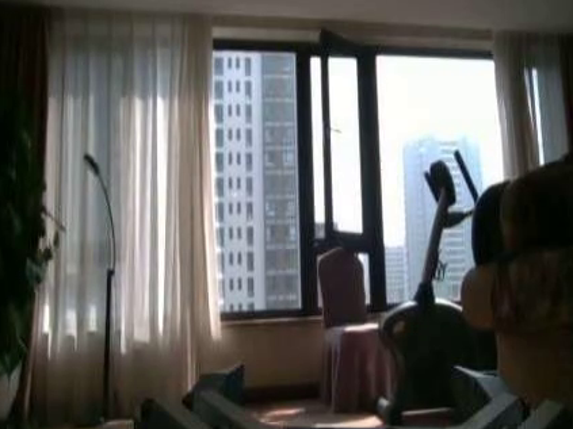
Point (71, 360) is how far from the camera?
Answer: 335.1 centimetres
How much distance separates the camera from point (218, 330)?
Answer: 345.2 centimetres
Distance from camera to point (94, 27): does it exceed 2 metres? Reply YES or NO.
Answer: YES
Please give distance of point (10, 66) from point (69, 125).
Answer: 48.2 centimetres
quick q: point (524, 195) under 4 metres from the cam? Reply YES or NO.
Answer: YES
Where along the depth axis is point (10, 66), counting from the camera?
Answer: 347.2 centimetres
